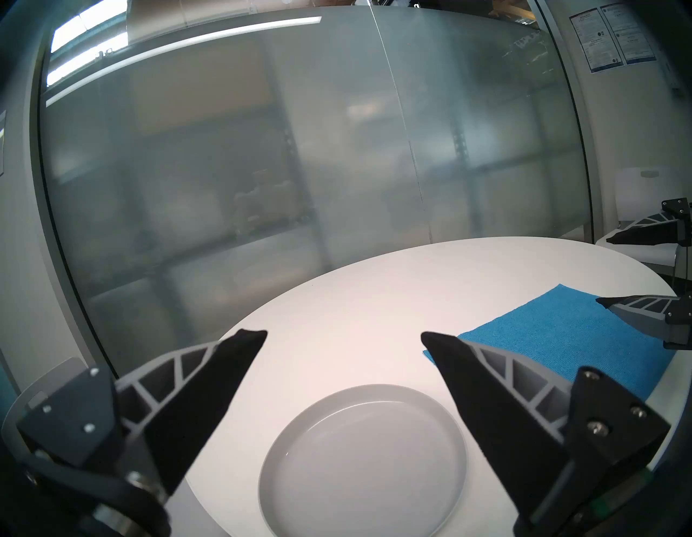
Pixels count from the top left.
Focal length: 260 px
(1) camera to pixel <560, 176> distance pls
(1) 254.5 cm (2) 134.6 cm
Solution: (2)
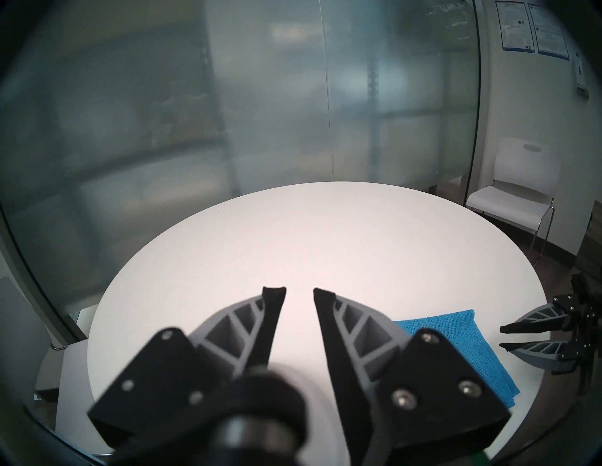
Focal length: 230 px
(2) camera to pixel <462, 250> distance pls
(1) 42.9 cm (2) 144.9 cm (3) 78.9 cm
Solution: (1)
